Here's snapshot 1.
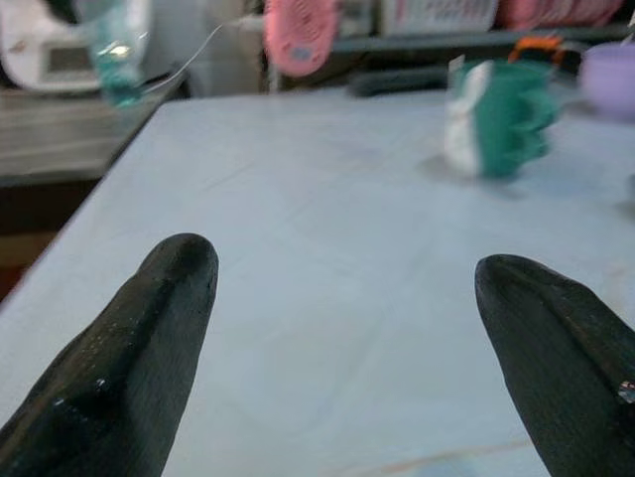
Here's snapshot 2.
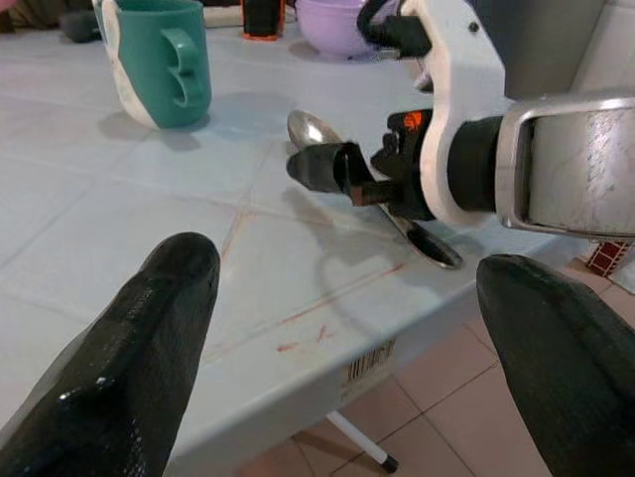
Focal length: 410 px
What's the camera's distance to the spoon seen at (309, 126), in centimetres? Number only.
31.1
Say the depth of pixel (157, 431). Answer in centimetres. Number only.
6.7
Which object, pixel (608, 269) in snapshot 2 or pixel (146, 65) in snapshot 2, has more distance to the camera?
pixel (608, 269) in snapshot 2
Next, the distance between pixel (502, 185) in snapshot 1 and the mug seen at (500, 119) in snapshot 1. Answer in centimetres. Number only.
6.3
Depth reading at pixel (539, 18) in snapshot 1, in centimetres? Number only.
77.3
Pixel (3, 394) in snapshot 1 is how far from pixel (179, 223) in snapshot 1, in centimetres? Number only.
16.5
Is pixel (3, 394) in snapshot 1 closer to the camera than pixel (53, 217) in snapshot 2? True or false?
true
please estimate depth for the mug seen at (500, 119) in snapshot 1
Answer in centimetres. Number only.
31.9
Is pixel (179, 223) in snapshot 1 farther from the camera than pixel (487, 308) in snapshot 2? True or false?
true
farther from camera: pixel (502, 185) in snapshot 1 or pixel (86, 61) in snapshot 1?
pixel (86, 61) in snapshot 1
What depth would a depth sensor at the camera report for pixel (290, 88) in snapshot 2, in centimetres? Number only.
45.3
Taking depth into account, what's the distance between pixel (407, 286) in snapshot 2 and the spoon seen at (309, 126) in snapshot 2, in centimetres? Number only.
15.5
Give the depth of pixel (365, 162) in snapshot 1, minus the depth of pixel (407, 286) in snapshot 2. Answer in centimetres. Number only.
19.2
